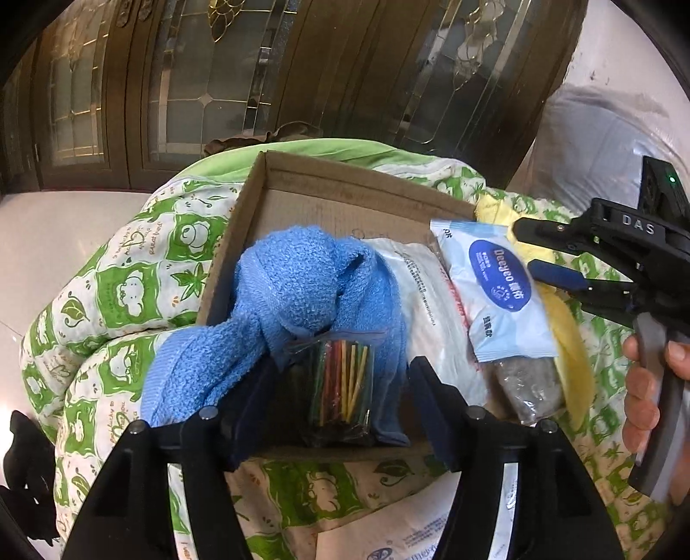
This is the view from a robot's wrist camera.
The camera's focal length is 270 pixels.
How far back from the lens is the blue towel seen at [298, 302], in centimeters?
Approximately 11.2 cm.
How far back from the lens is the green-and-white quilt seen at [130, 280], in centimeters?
Approximately 12.1 cm.
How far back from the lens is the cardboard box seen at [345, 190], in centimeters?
Approximately 22.2 cm.
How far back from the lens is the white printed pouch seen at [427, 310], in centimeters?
Approximately 15.2 cm.
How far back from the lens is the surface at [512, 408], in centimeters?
Approximately 15.2 cm.
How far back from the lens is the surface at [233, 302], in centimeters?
Approximately 13.1 cm.
